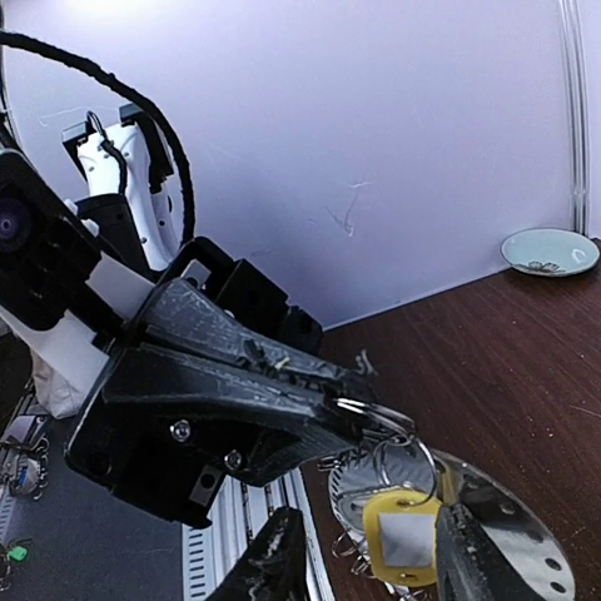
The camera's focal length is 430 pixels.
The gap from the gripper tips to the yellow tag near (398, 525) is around 7 millimetres.
